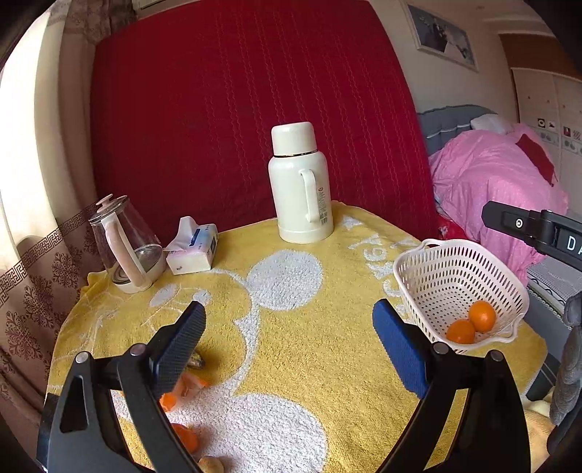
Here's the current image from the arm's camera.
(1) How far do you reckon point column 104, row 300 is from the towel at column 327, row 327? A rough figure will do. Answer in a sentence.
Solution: I get 483 mm.
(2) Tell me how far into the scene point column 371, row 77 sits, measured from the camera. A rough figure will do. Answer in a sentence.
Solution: I'd estimate 889 mm.
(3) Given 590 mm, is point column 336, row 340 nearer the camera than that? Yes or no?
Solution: Yes
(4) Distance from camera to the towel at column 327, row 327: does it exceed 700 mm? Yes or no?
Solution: No
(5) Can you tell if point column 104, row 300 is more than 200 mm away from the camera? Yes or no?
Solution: Yes
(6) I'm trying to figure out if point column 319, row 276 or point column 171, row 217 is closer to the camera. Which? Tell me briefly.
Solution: Closer: point column 319, row 276
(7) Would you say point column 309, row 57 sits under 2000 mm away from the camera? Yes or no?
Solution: Yes
